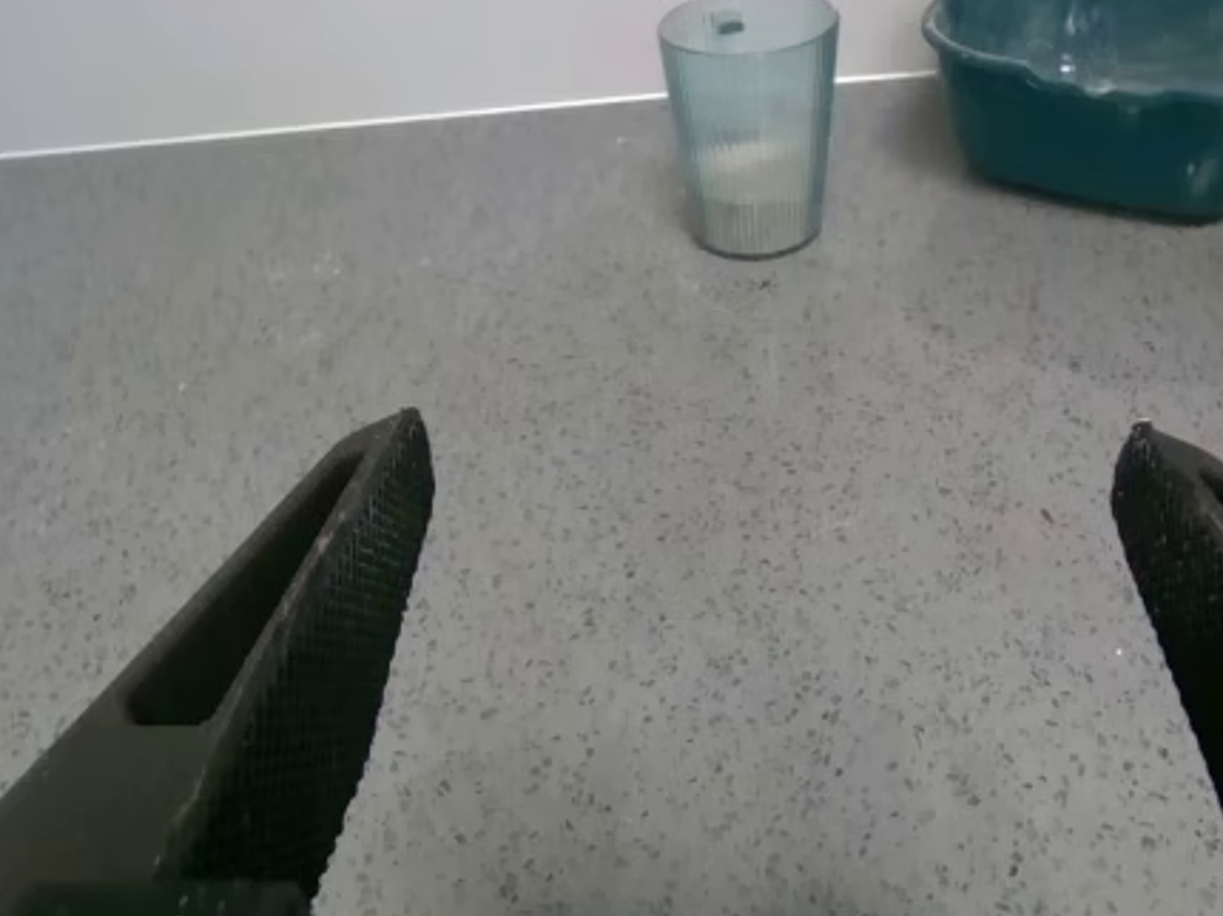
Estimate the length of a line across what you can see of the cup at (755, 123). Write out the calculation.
Actual size ≈ 7.4 cm
Endpoints: (675, 123), (831, 123)
Apparent size = 831 - 675 = 156 px
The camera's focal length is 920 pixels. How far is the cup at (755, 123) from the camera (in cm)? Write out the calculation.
Depth = focal length * actual size / apparent size = 920 * 7.4 / 156 = 43.6 cm
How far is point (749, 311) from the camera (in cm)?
44.8
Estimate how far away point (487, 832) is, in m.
0.274
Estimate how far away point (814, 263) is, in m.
0.471
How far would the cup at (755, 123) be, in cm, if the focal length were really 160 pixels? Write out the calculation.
Depth = focal length * actual size / apparent size = 160 * 7.4 / 156 = 7.6 cm
